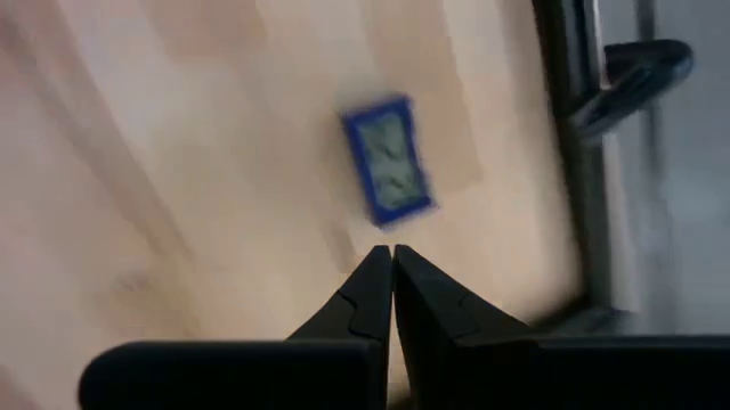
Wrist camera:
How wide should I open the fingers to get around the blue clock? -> 3.1 centimeters
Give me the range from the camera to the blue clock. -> 18.5 centimeters
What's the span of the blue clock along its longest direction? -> 5.9 centimeters
